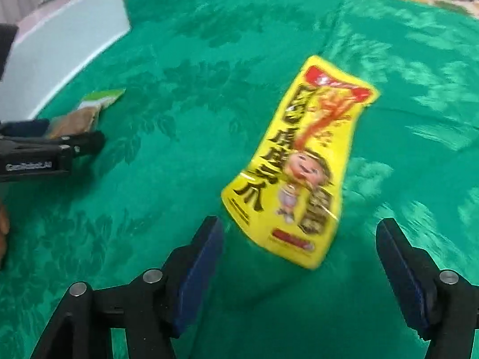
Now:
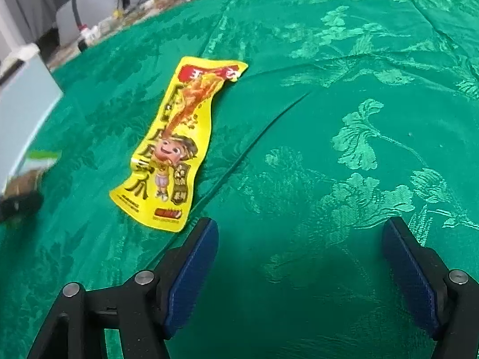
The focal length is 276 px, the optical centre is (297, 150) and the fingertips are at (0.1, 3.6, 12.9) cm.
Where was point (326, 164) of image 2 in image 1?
[454, 234]
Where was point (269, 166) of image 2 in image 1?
[407, 220]
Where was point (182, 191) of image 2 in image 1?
[317, 222]
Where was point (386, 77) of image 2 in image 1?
out of view
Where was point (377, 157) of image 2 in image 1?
out of view
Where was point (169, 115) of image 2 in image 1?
[297, 119]
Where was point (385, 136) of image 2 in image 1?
out of view
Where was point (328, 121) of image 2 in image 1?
[458, 190]
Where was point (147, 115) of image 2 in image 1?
[252, 103]
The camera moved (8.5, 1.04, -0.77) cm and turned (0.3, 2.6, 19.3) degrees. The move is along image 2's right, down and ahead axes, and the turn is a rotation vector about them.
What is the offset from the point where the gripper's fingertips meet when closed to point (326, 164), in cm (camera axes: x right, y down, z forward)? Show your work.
In image 1: (454, 234)
Lens distortion: too large to triangulate
Depth ≈ 15.4 cm
Right of the camera = (x − centre x) × depth ÷ focal length = (326 − 297) × 15.4 ÷ 276 = 1.6 cm
Down from the camera = (y − centre y) × depth ÷ focal length = (164 − 150) × 15.4 ÷ 276 = 0.8 cm
Offset = (right, down, depth) − fingertips = (1.6, 0.8, 15.4) − (0.1, 3.6, 12.9) = (1.5, -2.8, 2.5) cm
Between the fingers? no
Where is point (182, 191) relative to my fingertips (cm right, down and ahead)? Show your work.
In image 1: (317, 222)
Lens distortion: small
With the camera's turn undone = (317, 222) rotated by (-0.3, -2.6, -19.3) degrees = (328, 215)
Shift in x = 328 − 182 = 146 px
Pixels from centre = 328 − 297 = 31 px
Depth = (focal length × move right − pixels from centre × move ahead) ÷ shift = (276 × 8.5 − 31 × (-0.77)) ÷ 146 = (2346 − (-23.87)) ÷ 146 = 2369.87 ÷ 146 = 16.2 cm
Right of the camera ≈ -7.2 cm
Down from the camera ≈ 2.6 cm
Offset = (right, down, depth) − fingertips = (-7.2, 2.6, 16.2) − (0.1, 3.6, 12.9) = (-7.3, -1.0, 3.3) cm
Between the fingers? no
